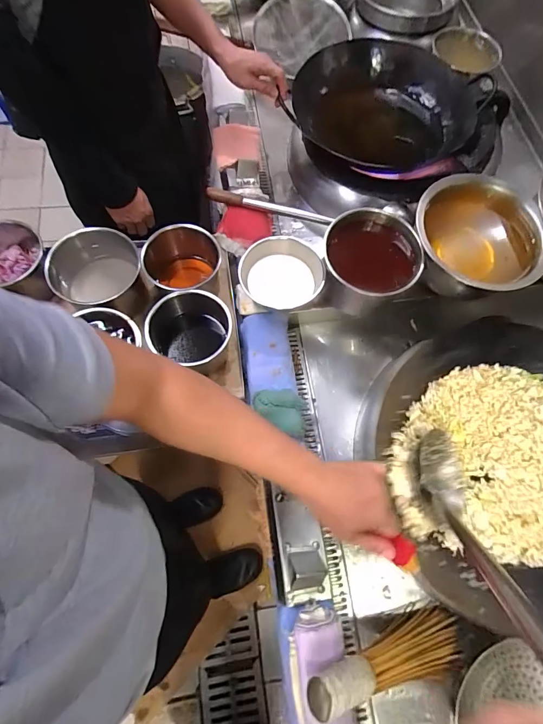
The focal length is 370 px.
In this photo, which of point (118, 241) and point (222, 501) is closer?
point (118, 241)

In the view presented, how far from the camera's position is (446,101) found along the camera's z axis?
37.75 inches

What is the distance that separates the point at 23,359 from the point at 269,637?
4.402ft

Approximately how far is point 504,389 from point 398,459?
24.2cm

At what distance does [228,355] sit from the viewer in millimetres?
775

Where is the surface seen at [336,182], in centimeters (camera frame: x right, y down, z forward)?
(16.2, -44.5, 91.1)

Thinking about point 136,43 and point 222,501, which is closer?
point 136,43

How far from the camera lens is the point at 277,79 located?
0.792 metres

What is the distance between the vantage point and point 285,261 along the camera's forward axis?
76.6cm

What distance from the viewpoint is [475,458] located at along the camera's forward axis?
2.068ft

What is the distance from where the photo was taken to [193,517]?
4.341ft

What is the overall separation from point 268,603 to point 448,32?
1861mm

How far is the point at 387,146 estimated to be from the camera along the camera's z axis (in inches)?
41.91

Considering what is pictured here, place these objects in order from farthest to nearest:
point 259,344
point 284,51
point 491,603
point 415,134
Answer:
point 284,51 > point 415,134 > point 259,344 > point 491,603

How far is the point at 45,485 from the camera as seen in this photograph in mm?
247

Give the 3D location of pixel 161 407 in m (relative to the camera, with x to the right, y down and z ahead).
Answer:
(-0.117, 0.048, 0.394)

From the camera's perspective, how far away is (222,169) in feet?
3.006

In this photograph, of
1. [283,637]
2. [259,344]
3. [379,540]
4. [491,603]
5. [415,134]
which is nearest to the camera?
[379,540]

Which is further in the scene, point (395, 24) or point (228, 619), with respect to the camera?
point (228, 619)

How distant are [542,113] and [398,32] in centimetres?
48.0

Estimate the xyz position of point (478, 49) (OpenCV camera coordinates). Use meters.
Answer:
(0.580, -0.876, 1.030)

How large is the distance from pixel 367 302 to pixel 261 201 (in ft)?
1.150

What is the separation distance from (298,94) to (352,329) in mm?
659
